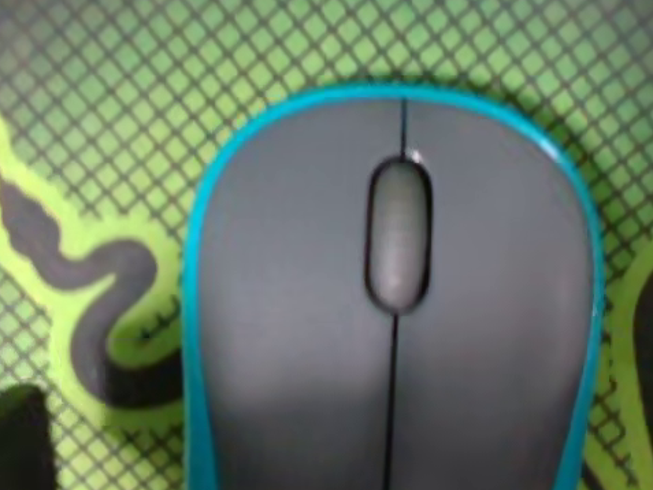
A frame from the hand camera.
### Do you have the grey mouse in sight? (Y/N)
Y

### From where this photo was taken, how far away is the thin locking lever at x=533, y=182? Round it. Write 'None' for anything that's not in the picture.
None

